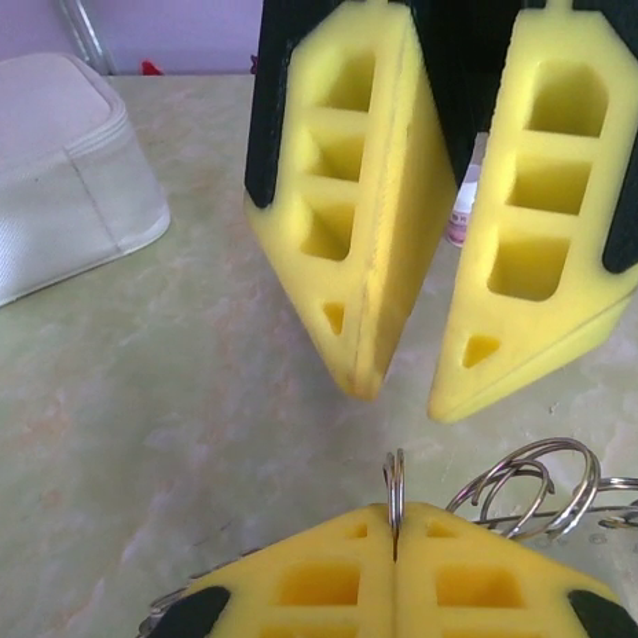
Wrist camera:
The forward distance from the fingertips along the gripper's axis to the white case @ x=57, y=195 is 0.283 meters.
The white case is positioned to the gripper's left.
